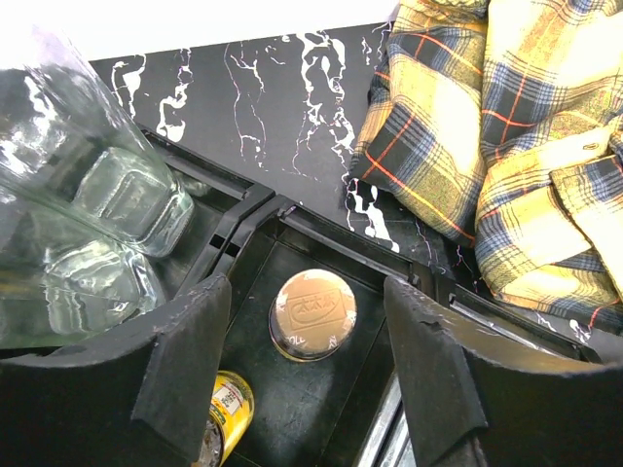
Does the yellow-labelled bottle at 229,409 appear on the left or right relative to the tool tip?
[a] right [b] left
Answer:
[b]
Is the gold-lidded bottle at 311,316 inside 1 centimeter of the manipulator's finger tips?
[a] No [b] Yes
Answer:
[a]
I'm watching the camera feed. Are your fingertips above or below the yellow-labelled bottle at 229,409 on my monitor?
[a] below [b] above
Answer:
[b]
